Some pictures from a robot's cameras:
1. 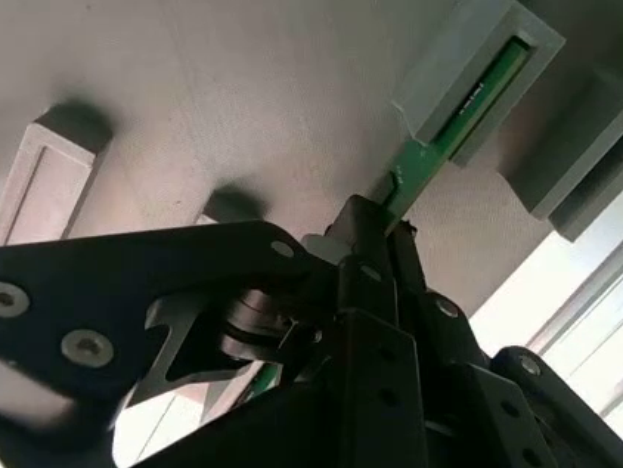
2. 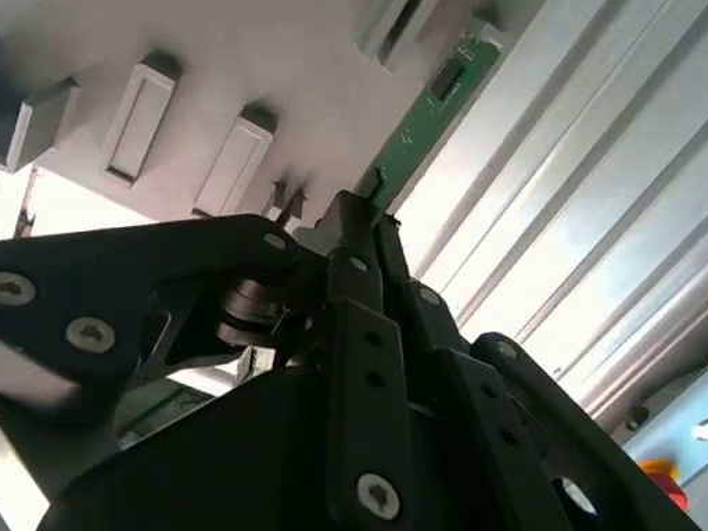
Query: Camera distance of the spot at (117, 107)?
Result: It's 24.3 cm away.
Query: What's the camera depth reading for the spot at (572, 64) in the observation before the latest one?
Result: The camera is 14.7 cm from the spot at (572, 64) in the observation before the latest one.
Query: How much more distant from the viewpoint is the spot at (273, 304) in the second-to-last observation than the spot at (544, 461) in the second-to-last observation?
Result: By about 3.0 cm.
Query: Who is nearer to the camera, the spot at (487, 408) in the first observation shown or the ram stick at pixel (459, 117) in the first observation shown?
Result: I'd say the spot at (487, 408) in the first observation shown.
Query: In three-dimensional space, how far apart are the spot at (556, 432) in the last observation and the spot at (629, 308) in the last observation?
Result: Estimated: 24.7 cm.
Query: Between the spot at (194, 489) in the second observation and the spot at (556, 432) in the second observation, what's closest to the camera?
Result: The nearer one is the spot at (194, 489) in the second observation.
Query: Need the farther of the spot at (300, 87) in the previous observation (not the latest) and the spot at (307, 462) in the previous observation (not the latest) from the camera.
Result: The spot at (300, 87) in the previous observation (not the latest) is further away.
